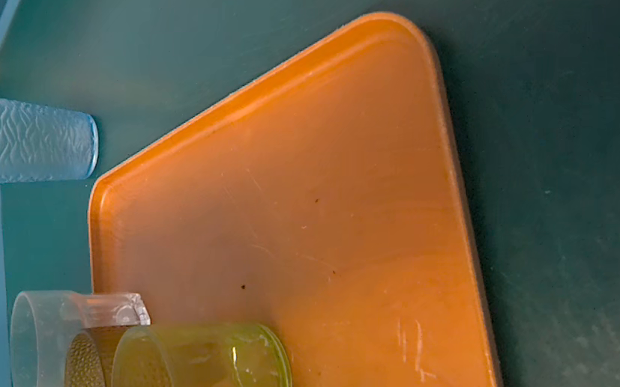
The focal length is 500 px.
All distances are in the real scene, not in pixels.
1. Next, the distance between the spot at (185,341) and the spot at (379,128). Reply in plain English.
The vector from the spot at (185,341) to the spot at (379,128) has a length of 14 cm.
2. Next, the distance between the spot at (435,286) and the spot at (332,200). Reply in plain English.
The vector from the spot at (435,286) to the spot at (332,200) has a length of 7 cm.
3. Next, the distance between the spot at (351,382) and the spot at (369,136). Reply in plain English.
The vector from the spot at (351,382) to the spot at (369,136) has a length of 11 cm.
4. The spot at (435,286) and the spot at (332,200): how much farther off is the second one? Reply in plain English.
The spot at (332,200) is farther from the camera than the spot at (435,286) by 4 cm.
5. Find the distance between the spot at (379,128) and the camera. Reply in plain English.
The depth of the spot at (379,128) is 24 cm.
